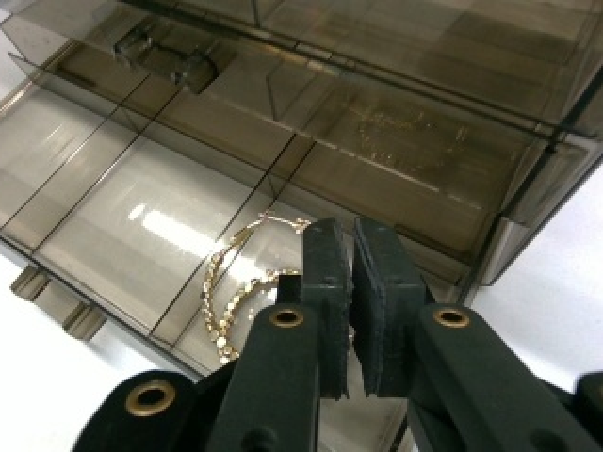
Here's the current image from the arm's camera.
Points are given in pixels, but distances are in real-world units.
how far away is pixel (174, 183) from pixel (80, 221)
~4 cm.
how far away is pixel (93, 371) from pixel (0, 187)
~10 cm.
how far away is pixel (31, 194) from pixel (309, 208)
~12 cm.
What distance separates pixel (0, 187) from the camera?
~18 cm.
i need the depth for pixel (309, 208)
~16 cm.
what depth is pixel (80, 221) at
~16 cm.
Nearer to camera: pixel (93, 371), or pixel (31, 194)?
Pixel (93, 371).
